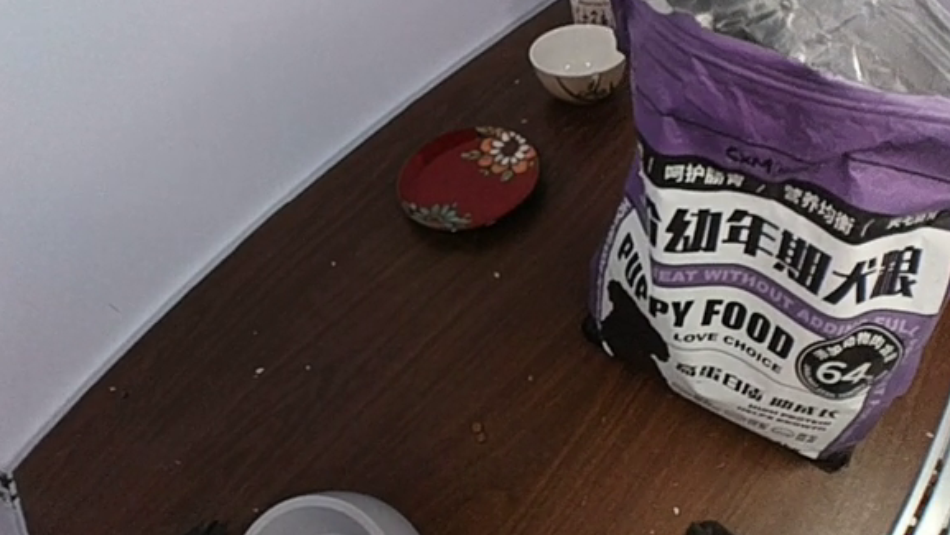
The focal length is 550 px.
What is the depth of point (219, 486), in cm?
45.7
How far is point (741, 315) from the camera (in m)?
0.266
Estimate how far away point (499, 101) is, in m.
0.683
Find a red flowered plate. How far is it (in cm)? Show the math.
Pixel: (468, 176)
Opposite edges: (399, 179), (539, 179)
Size in the image = 539 - 399 = 140 px
Physical size ≈ 15.5 cm
Depth = focal length × physical size / size in the image = 550 × 15.5 / 140 = 60.9 cm
